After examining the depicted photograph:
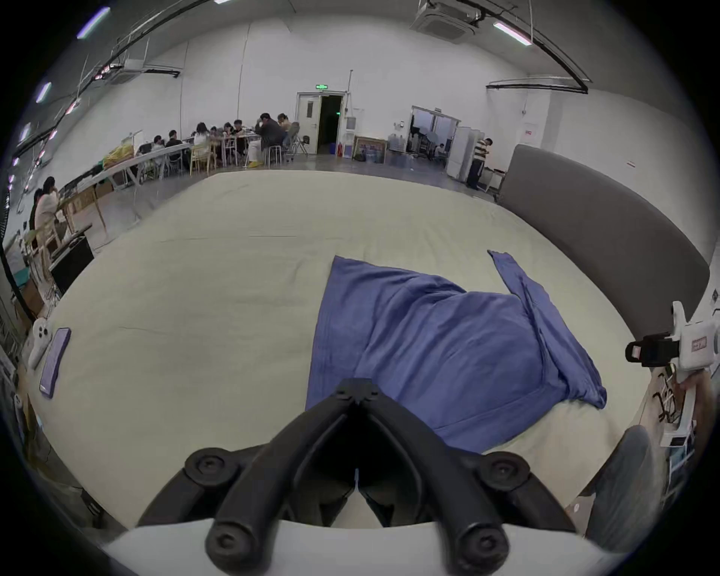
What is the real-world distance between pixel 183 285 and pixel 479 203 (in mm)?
1428

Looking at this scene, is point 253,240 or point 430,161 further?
point 430,161

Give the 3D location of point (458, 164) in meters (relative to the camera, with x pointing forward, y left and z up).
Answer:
(5.499, -3.098, 3.898)

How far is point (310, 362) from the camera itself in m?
0.239

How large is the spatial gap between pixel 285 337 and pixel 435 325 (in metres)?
0.206

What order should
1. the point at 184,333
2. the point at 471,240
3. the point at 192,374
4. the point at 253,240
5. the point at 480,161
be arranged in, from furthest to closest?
the point at 480,161, the point at 471,240, the point at 253,240, the point at 184,333, the point at 192,374

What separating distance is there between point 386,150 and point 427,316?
662.2cm

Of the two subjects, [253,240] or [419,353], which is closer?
[419,353]

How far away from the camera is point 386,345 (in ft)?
0.868

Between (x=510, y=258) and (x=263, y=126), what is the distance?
16.031 feet

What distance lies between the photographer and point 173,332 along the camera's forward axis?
0.228m

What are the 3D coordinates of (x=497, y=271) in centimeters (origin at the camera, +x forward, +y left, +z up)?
(46.8, -34.8, 4.4)

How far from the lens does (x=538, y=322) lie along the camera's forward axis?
1.020 ft

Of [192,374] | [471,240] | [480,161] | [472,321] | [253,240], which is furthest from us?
[480,161]

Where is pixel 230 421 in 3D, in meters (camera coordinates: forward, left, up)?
(0.168, 0.135, -0.139)

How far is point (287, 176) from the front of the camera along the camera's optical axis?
953 millimetres

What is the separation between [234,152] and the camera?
3.831m

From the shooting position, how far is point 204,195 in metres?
0.689

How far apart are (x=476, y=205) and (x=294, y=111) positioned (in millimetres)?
6872

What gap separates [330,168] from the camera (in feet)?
14.313

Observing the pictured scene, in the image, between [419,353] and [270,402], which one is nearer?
[270,402]

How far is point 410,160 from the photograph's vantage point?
18.201 feet

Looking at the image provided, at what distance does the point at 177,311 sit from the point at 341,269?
0.294 metres
